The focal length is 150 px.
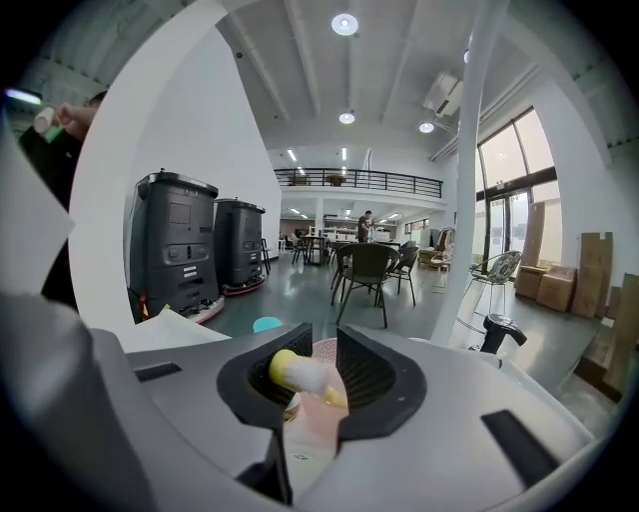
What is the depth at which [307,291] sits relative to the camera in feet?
6.357

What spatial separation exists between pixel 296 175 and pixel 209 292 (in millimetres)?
5894

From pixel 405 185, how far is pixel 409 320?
5571 mm

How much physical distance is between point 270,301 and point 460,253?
1643 mm

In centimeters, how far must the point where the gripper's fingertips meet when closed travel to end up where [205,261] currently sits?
125.1

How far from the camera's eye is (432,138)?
164.33 inches

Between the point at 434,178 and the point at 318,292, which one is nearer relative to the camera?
the point at 318,292

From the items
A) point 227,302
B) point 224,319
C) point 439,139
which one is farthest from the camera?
point 439,139

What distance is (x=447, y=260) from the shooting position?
6.775 feet

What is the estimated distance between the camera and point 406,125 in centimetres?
416.9

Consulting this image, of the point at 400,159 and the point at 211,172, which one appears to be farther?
the point at 400,159

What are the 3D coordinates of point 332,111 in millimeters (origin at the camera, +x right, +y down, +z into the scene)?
(416, -5163, 4420)

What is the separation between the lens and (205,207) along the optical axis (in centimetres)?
95.7

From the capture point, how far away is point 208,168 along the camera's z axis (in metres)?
1.469

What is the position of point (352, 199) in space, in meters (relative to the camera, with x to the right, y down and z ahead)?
(1.188, -1.957, 5.523)

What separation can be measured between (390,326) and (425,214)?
582.9cm

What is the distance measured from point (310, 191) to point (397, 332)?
18.204 feet

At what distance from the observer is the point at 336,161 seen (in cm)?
563.0

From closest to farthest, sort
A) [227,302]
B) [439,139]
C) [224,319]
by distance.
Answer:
[224,319] < [227,302] < [439,139]

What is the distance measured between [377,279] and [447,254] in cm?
192.2

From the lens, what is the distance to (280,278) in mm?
2421

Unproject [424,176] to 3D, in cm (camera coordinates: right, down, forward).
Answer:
(403.5, -291.2, 489.9)

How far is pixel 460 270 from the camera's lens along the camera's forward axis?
92 millimetres

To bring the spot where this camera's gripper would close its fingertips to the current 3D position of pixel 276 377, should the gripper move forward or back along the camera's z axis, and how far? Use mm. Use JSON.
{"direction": "back", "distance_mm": 47}

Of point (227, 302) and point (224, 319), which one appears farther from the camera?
point (227, 302)

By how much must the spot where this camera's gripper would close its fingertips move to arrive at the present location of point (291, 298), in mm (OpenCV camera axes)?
(-342, 488, 1552)

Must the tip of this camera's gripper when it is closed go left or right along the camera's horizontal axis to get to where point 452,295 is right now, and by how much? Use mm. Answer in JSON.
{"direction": "right", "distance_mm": 111}
